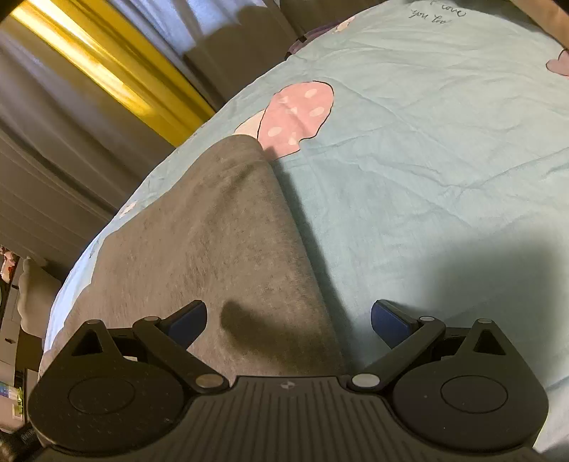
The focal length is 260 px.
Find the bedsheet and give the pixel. x=427, y=160
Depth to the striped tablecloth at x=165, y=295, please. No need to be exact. I can't spot any striped tablecloth.
